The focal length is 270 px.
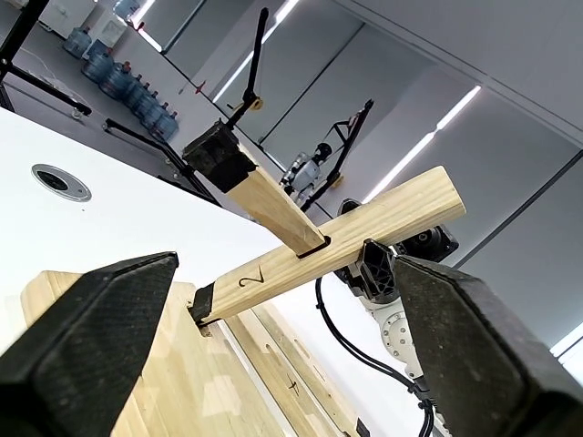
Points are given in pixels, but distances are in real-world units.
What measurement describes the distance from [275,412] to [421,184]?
244mm

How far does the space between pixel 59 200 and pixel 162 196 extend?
20.9 centimetres

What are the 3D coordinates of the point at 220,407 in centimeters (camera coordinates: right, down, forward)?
(-5.2, 12.4, 20.4)

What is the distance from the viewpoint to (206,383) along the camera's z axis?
0.210 m

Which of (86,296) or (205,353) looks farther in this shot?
(205,353)

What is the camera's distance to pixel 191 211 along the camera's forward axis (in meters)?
0.537

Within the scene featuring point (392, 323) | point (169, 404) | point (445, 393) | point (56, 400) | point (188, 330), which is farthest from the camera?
point (392, 323)

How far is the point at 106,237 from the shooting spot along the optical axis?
0.297 m

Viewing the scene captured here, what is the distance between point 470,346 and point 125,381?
8.1 centimetres

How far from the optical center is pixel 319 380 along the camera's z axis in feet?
1.162

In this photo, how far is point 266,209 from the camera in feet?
0.646

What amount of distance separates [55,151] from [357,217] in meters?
0.384

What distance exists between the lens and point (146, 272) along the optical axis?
0.259 ft

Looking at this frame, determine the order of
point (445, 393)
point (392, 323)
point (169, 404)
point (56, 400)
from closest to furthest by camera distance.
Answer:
point (56, 400) < point (445, 393) < point (169, 404) < point (392, 323)

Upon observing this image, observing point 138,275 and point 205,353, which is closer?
point 138,275

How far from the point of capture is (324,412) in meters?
0.309

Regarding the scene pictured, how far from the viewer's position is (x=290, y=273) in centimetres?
23.7

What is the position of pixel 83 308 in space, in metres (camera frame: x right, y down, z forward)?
(-0.042, 0.014, 0.056)

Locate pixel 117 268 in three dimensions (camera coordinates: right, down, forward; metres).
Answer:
(-0.045, 0.008, 0.072)

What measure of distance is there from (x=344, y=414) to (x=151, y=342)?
0.338m

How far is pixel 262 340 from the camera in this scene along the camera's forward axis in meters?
0.328

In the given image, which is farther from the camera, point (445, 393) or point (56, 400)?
point (445, 393)

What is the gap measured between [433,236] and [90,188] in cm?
39.8
